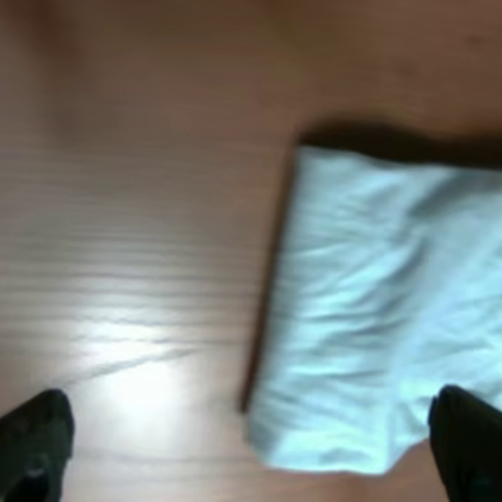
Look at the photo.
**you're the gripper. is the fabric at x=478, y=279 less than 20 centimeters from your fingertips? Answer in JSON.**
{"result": true}

